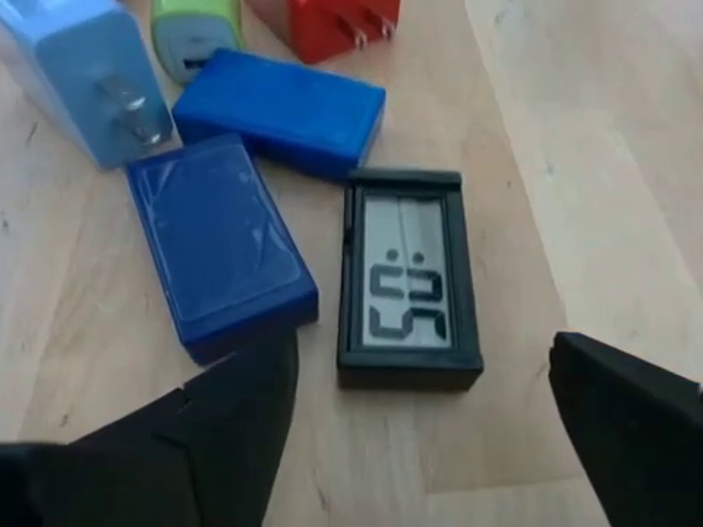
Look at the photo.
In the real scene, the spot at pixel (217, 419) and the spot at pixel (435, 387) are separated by 6.7 cm, point to point.
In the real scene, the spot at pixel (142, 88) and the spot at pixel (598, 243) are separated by 14.8 cm, point to point.
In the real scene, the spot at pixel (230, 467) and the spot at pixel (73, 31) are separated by 11.7 cm, point to point.
